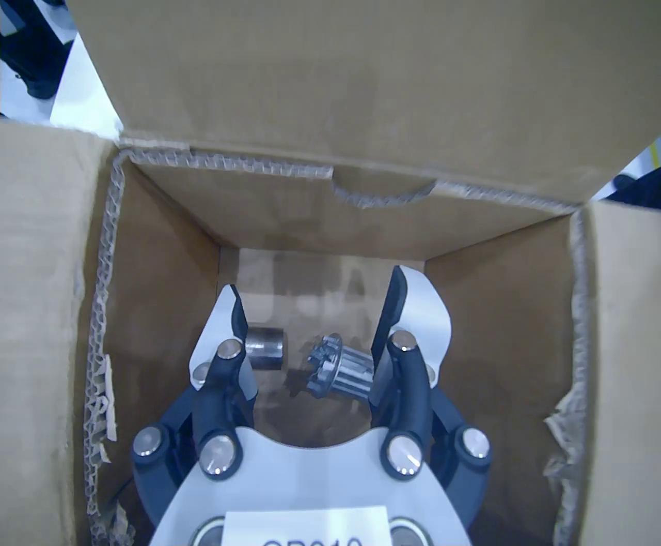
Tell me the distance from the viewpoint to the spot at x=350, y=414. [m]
0.246 m

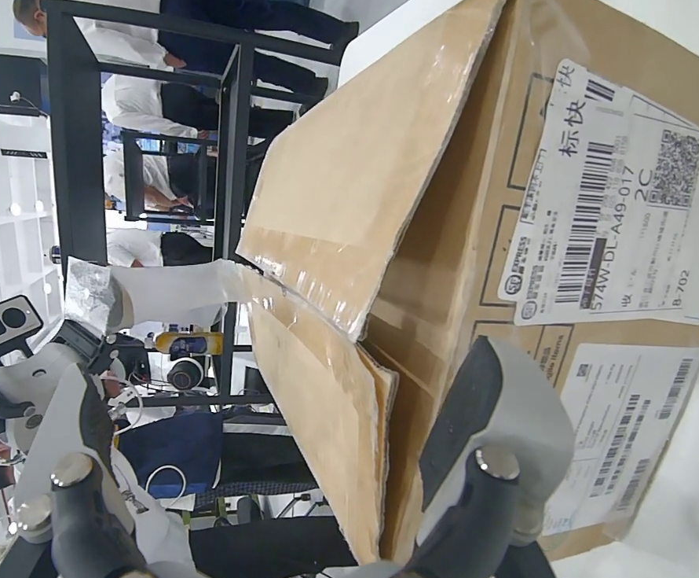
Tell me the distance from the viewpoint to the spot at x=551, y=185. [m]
0.133 m

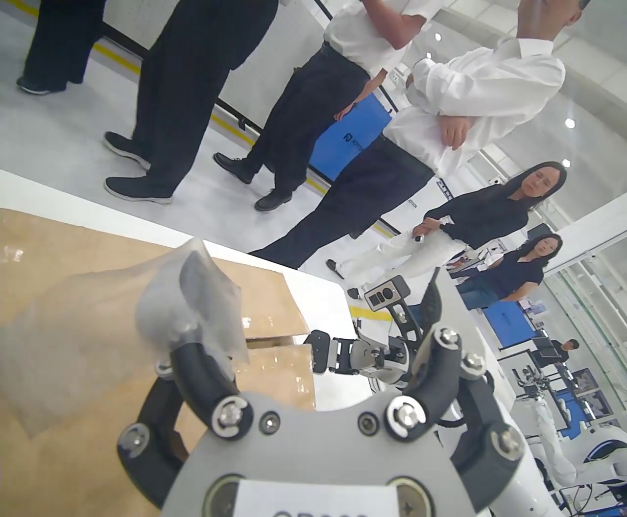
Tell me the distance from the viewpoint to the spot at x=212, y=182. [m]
1.531 m

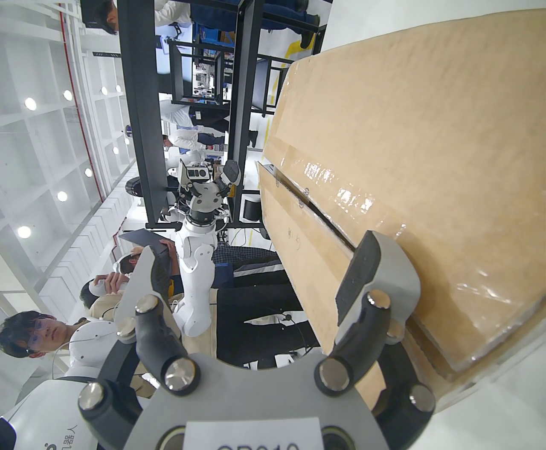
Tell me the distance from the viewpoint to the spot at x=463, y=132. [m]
0.074 m

